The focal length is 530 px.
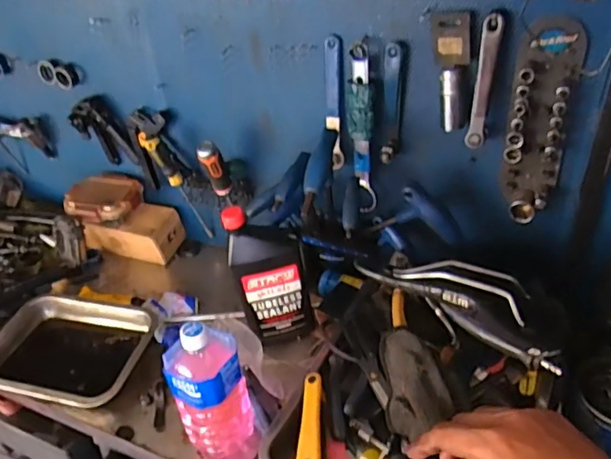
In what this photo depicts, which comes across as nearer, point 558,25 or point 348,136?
point 558,25

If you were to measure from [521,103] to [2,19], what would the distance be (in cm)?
90.2

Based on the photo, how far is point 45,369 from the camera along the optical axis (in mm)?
1548

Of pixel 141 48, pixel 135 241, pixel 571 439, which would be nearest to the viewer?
pixel 571 439

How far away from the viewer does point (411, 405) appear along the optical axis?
0.602 m

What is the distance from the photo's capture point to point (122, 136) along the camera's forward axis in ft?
3.217

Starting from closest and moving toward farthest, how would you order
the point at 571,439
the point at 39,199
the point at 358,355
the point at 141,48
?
the point at 571,439
the point at 358,355
the point at 141,48
the point at 39,199

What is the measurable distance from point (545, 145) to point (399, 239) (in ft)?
0.808

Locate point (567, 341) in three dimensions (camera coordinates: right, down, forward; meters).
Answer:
(0.353, 0.151, 0.713)

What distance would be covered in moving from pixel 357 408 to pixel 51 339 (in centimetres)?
121.5

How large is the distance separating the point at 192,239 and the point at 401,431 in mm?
611

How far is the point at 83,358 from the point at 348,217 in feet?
3.965

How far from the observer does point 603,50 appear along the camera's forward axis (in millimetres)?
588

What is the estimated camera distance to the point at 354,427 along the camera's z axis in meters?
0.644

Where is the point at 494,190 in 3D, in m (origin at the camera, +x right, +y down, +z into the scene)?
(0.265, -0.055, 0.741)

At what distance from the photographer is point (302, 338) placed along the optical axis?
87.0 cm

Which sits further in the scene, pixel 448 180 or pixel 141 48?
pixel 141 48

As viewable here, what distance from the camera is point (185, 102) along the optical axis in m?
0.900

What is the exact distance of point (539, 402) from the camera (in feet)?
2.078

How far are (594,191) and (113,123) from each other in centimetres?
79.1

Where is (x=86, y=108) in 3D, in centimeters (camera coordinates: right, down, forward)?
(-39.4, -21.7, 95.4)

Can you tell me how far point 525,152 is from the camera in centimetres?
68.6
